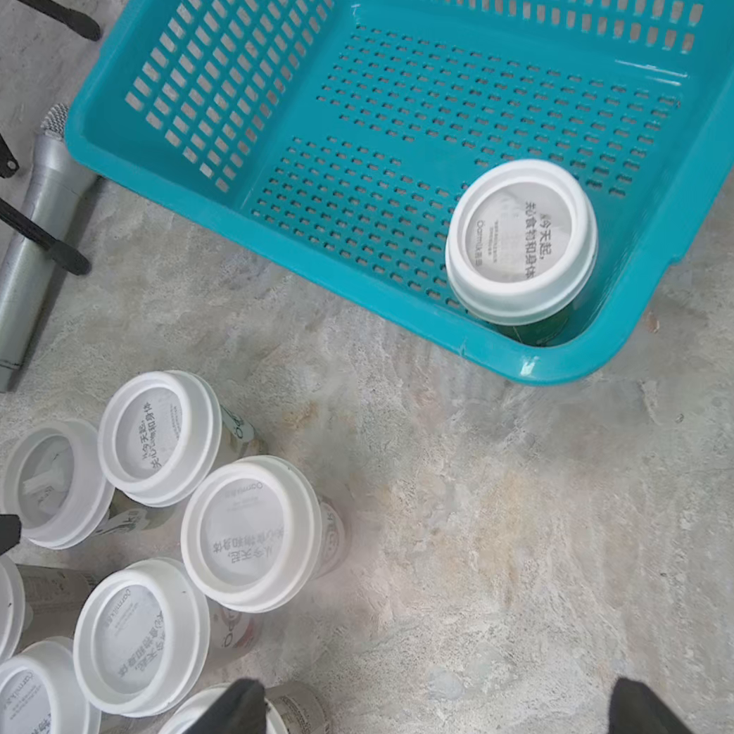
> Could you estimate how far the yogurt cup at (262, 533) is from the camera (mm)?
236 mm
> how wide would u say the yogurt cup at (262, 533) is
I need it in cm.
7.2 cm
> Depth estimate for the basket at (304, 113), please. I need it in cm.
38.3 cm
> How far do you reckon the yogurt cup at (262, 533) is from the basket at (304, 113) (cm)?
32.1 cm
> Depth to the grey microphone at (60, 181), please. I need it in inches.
16.3 in
